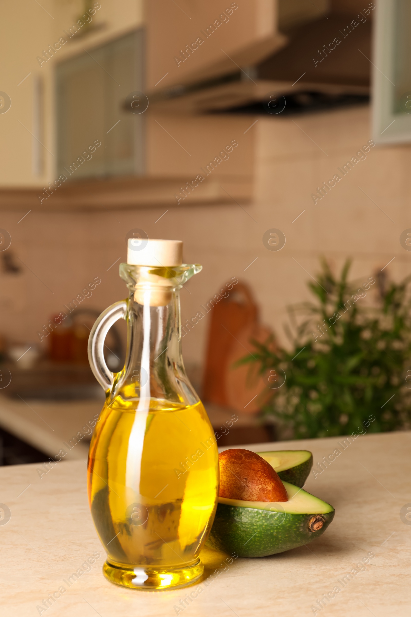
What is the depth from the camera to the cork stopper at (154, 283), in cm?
81.7
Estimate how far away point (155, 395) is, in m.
0.818
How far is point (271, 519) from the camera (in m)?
0.849
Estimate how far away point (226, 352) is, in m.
2.843
